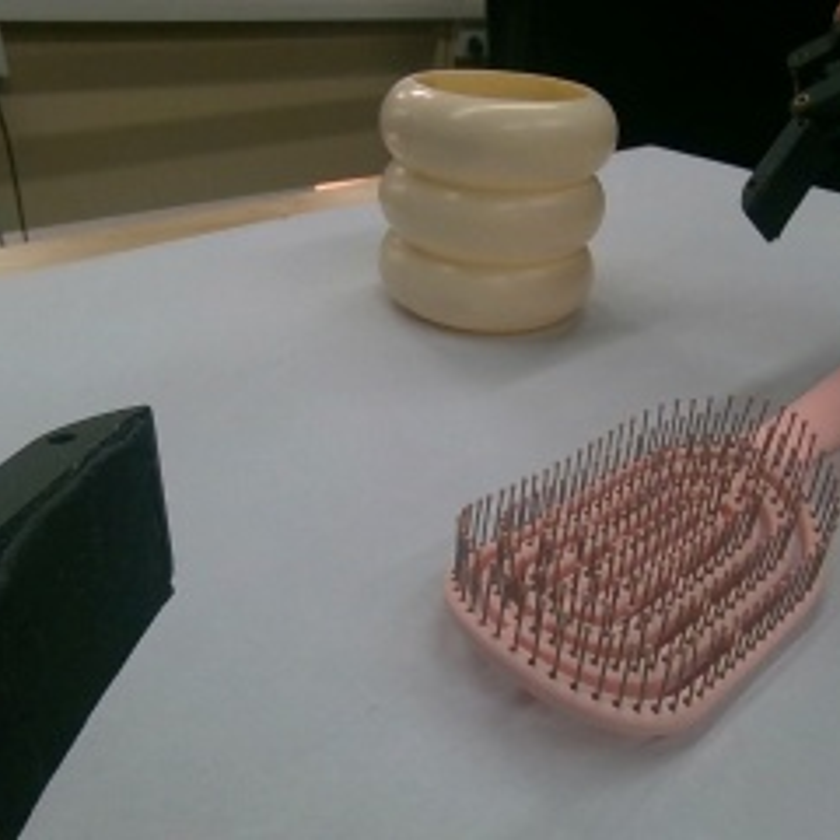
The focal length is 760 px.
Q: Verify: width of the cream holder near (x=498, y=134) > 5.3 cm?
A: Yep.
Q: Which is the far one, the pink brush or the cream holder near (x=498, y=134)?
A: cream holder
